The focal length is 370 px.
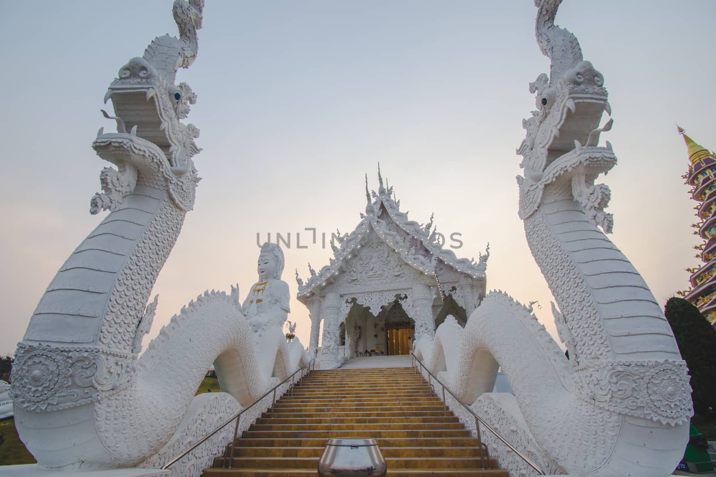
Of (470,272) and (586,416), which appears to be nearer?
(586,416)

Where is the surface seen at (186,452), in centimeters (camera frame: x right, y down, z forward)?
(-141, 177, 303)

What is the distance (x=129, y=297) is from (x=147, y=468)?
49.5 inches

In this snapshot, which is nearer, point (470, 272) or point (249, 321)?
point (249, 321)

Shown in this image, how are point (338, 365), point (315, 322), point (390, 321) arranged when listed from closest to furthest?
point (338, 365)
point (315, 322)
point (390, 321)

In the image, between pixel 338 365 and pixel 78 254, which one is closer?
pixel 78 254

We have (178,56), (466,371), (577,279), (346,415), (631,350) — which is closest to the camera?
(631,350)

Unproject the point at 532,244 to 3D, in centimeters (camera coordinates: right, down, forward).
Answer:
(173, 6, 364)

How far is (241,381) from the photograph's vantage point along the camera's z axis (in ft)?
14.9

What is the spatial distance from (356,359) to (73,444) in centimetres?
901

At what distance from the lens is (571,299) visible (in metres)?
2.97

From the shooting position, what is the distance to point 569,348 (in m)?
2.86

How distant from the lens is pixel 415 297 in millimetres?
9930

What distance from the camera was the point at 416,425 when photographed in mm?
4898

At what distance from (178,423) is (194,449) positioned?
1.02 metres

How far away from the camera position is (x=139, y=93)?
9.90ft

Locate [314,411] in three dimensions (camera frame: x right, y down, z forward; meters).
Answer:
(-0.68, 2.71, 5.71)

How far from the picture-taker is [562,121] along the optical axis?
129 inches

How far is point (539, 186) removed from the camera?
3523 mm

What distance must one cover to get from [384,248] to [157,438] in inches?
337

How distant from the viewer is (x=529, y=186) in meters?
3.71

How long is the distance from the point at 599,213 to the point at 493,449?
9.10ft

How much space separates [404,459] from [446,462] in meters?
0.44
